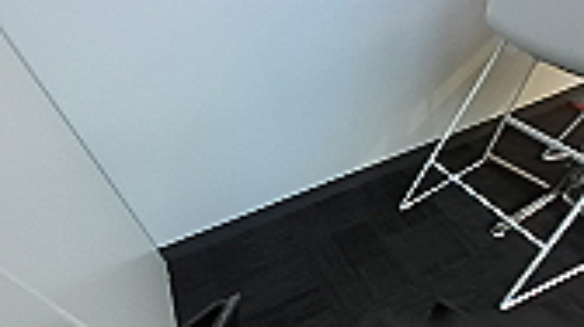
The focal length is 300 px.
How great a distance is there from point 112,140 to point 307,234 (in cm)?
84.7

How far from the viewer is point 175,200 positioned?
1179 millimetres

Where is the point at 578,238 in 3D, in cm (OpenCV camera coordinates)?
(114.1, 27.9, 116.4)

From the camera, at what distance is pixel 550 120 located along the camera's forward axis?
1.57 m

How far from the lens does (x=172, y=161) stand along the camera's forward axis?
3.563 ft

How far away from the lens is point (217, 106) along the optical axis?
1.03m

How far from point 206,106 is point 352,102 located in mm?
576

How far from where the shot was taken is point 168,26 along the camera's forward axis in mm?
859

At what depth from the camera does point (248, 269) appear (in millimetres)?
1259

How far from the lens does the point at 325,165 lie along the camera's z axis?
4.451ft

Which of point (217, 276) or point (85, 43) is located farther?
point (217, 276)

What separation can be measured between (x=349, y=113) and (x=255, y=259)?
0.73m

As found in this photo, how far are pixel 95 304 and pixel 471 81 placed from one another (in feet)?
5.28

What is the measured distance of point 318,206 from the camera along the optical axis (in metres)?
1.45

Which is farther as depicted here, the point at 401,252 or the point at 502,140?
the point at 502,140

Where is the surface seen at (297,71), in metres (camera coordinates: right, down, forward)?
(0.047, -0.333, 1.064)

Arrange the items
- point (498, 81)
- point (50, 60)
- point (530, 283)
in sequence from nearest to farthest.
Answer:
point (50, 60) < point (530, 283) < point (498, 81)

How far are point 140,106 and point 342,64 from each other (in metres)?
0.71

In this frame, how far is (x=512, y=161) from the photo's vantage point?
57.77 inches

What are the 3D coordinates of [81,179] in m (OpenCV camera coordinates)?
(-0.577, 0.037, 0.863)

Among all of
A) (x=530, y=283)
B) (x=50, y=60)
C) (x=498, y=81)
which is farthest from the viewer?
(x=498, y=81)

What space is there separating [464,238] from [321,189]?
619mm
